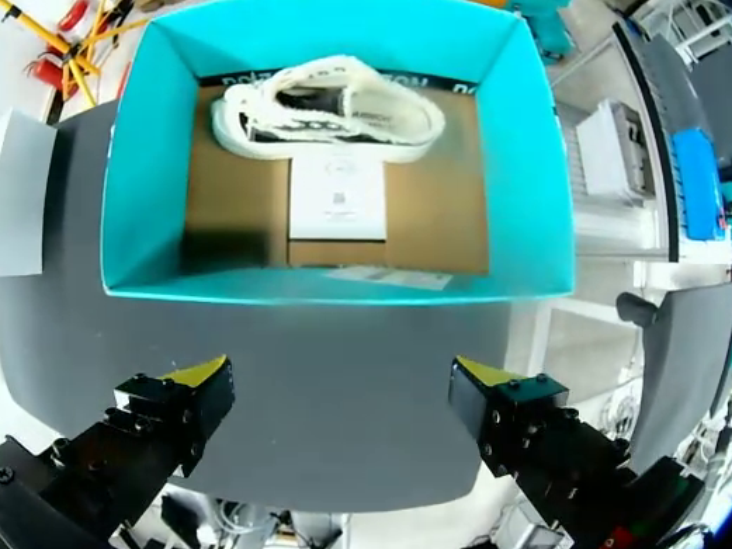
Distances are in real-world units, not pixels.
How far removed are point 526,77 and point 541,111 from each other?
0.144ft

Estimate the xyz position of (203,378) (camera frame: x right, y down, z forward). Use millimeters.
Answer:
(-57, 38, 90)

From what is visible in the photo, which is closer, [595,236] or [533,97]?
[533,97]

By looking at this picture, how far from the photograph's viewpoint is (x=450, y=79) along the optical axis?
1.042 feet

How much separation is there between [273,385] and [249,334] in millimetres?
73

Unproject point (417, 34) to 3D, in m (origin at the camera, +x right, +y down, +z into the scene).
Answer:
(0.062, -0.255, 0.239)

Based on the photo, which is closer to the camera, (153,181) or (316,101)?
(153,181)

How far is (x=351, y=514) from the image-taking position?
37.8 centimetres

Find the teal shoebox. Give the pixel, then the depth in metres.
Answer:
[146,180], 0.232 metres

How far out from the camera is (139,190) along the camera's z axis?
0.731ft

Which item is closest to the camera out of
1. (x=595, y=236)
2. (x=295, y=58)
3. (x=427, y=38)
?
(x=427, y=38)

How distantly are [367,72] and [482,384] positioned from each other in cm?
28.7

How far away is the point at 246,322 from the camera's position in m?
0.342

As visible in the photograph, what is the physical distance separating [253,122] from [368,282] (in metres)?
0.204

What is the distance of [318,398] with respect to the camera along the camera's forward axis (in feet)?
1.169

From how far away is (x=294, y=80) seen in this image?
0.821 feet

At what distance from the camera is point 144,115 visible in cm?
20.4

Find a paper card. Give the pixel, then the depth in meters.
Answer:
(339, 198), 0.343 meters

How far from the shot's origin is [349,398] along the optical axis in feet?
1.181
